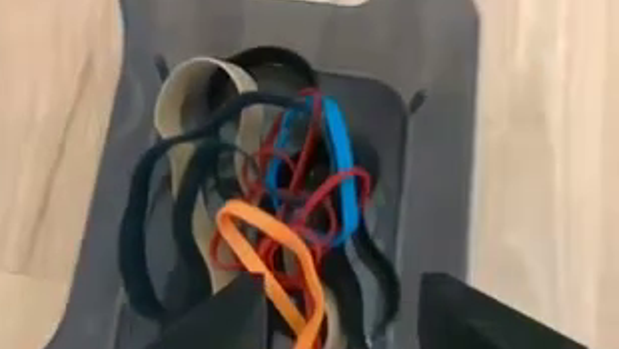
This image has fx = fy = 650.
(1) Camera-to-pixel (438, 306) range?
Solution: 9.5 cm
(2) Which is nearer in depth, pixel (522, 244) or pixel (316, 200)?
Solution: pixel (316, 200)
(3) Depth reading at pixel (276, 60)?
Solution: 30.6 cm
